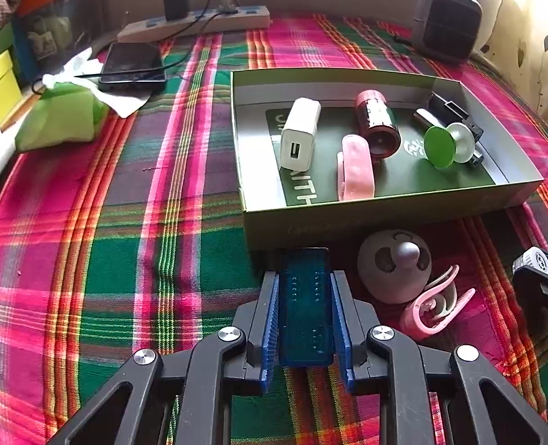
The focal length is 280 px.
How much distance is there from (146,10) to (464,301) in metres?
0.686

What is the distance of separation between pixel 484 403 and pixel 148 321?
145mm

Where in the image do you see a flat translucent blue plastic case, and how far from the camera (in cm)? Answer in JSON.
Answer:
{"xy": [305, 307], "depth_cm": 11.3}

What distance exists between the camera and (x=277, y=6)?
1.452ft

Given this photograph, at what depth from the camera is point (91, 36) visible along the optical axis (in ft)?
1.287

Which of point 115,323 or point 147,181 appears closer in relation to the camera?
point 115,323

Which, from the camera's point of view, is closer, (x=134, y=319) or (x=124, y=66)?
(x=134, y=319)

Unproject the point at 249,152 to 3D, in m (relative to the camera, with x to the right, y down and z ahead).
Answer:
(-0.018, -0.049, 0.192)

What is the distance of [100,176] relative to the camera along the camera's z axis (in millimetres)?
183

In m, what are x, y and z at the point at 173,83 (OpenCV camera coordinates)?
(-0.109, -0.143, 0.255)

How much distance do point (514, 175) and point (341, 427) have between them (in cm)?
24.4

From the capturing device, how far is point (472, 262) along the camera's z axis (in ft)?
0.484

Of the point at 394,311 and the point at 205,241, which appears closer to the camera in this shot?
the point at 394,311

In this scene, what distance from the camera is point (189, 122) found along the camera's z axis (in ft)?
0.708

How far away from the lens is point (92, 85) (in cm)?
18.4

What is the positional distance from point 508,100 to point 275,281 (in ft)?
1.555

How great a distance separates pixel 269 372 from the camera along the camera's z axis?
75 mm

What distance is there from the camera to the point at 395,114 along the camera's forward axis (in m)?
0.229
